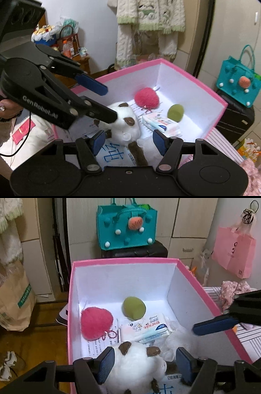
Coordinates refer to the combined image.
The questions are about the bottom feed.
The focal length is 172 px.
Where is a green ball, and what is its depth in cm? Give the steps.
Location: (134, 307)
Edges: (127, 318), (139, 299)
Span in the image = √((139 − 127)² + (318 − 299)²) = 22 px
Real span ≈ 4.4 cm
Distance from the camera = focal length × real span / span in the image = 172 × 4.4 / 22 = 34.4 cm
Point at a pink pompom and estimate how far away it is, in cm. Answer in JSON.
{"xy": [96, 324], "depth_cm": 27.8}
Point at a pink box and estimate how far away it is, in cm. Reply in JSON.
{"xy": [123, 261], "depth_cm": 29.9}
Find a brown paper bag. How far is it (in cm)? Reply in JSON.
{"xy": [8, 300], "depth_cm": 69.6}
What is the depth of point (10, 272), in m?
0.71
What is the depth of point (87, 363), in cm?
10.5
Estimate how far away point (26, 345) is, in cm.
92.1
